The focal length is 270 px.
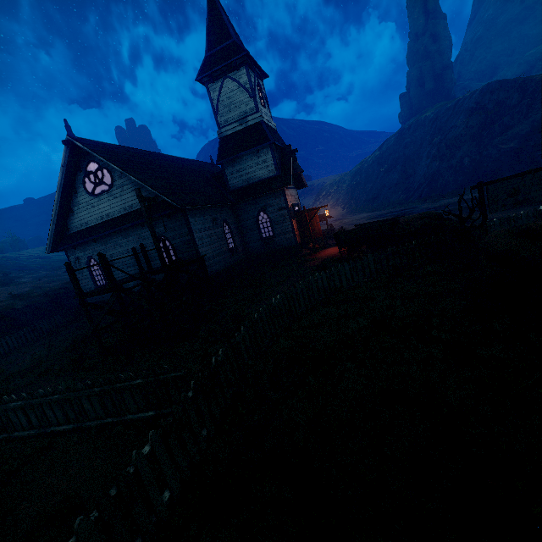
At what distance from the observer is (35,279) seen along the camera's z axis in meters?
33.9

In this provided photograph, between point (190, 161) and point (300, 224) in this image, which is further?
point (190, 161)

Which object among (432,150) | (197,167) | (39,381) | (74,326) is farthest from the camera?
(432,150)

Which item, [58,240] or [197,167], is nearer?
[58,240]

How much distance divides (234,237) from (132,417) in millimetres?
14596

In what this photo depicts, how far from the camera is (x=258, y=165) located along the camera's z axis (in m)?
18.7

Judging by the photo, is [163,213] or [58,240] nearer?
[163,213]

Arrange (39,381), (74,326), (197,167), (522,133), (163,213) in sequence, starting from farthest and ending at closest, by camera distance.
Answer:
1. (522,133)
2. (197,167)
3. (74,326)
4. (163,213)
5. (39,381)

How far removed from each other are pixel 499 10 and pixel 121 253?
409 ft

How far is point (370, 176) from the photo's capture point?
182 ft

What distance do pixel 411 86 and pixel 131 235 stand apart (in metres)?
72.1

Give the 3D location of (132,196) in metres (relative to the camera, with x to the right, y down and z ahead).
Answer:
(-7.83, -4.24, 15.32)

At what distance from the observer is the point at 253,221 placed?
19828 millimetres

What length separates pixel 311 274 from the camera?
13.3m

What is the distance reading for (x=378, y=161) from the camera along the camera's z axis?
185 feet

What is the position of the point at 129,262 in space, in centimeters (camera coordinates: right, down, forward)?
(-867, -49, 1667)

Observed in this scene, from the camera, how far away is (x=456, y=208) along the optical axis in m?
21.6

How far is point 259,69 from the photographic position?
63.7 feet

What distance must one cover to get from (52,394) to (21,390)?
499 centimetres

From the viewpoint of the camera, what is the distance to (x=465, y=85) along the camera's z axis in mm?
71000

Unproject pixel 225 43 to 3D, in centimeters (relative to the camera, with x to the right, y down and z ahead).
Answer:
(-301, -1509, 1798)

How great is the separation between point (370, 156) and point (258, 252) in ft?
183

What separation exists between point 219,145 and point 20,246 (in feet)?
253
